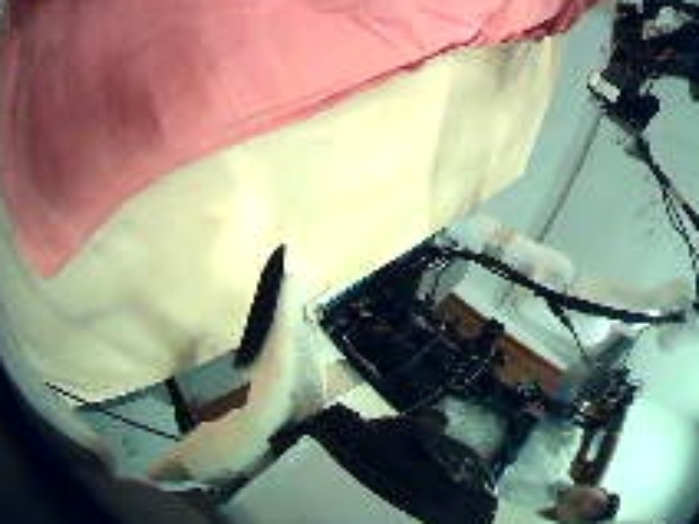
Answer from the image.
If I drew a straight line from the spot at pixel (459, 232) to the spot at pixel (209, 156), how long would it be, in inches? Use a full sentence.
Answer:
As the crow flies, the spot at pixel (459, 232) to the spot at pixel (209, 156) is 20.9 inches.
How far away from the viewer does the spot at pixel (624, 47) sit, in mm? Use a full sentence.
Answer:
Seen from the camera, the spot at pixel (624, 47) lies at a depth of 94 millimeters.
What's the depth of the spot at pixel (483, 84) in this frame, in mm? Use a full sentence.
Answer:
The distance from the camera to the spot at pixel (483, 84) is 261 millimeters.
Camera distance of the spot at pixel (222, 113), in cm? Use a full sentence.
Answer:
Relative to the camera, the spot at pixel (222, 113) sits at a depth of 12.4 centimeters.
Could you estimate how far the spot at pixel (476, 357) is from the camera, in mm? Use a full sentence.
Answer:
The depth of the spot at pixel (476, 357) is 387 millimeters.
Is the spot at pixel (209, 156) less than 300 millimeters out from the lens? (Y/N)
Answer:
Y
